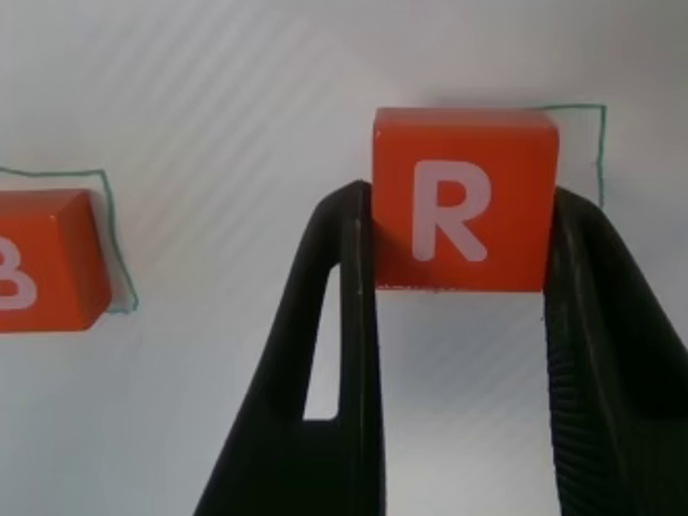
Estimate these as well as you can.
[request] Could you estimate how far the spot at pixel column 307, row 438 is from the camera? Give it in meters. Just the number.
[reply] 0.079
[request] dist the spot at pixel column 195, row 405 to the spot at pixel column 293, row 100? Give it in meters. Just the number.
[reply] 0.084
[request] Checking: how far is the spot at pixel column 293, row 100 from my camera right now? Give it in meters. Just the number.
[reply] 0.143
[request] which one is more distant the spot at pixel column 606, row 233 or the spot at pixel column 195, row 405
[reply] spot at pixel column 195, row 405
